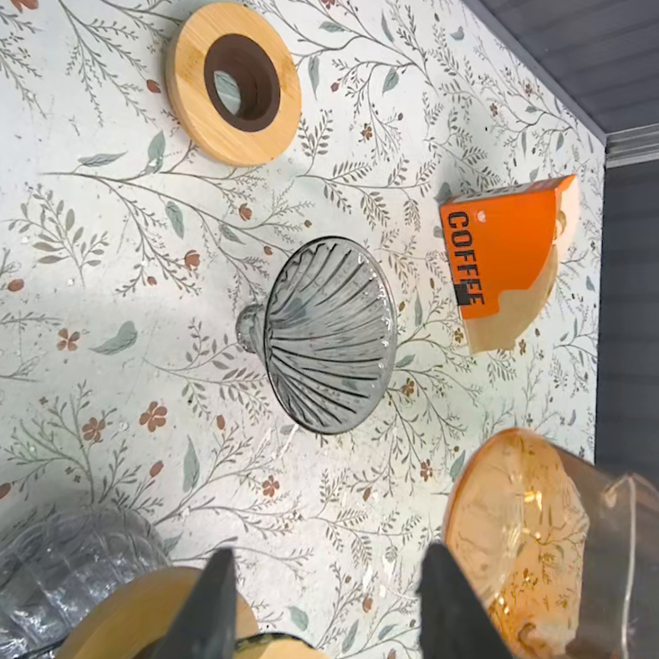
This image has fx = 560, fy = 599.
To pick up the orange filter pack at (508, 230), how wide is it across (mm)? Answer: 108
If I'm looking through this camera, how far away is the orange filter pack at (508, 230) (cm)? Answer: 51.2
